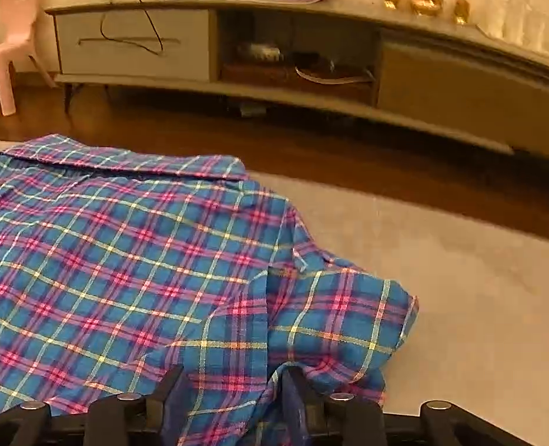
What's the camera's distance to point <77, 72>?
135cm
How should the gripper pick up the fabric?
Pinch a raised fold or edge.
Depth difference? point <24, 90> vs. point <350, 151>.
49cm
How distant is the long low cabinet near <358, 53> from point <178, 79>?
55cm
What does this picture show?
A blue, pink and yellow checked cloth lies partly folded on a pale surface above the gripper, with a long low cabinet in the background.
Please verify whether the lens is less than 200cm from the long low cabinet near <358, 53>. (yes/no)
Yes
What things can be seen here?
Checked cloth, low cabinet, black cable, gripper parts, part of a pink object.
